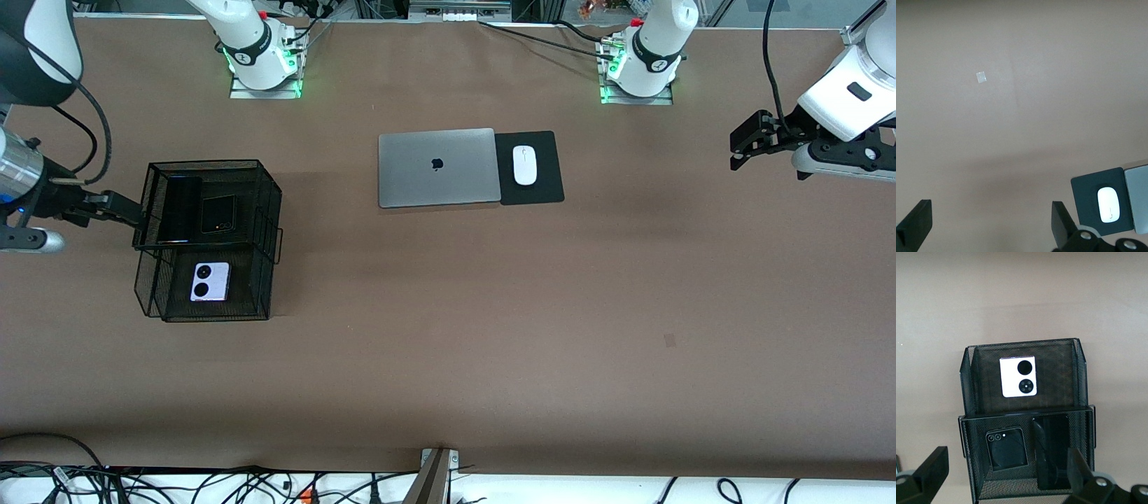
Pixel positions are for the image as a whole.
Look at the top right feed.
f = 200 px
> Hey, how wide's the mouse at pixel x=1109, y=204?
A: 4 centimeters
B: 6 centimeters
B: 6 centimeters
> How far into the scene is the mouse at pixel x=1109, y=204, counting from the camera?
A: 62 centimeters
B: 126 centimeters
A: 62 centimeters
